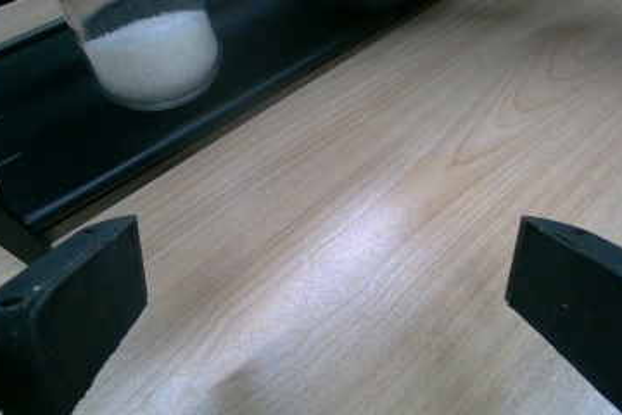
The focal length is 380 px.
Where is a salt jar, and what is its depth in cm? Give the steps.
Location: (147, 40)
Edges: (87, 55), (218, 55)
Size in pixels = 218 - 87 = 131 px
Real size ≈ 6.0 cm
Distance = focal length × real size / size in pixels = 380 × 6.0 / 131 = 17.4 cm
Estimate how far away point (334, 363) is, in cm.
10.9
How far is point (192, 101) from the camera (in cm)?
18.7
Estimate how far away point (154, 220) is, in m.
0.16
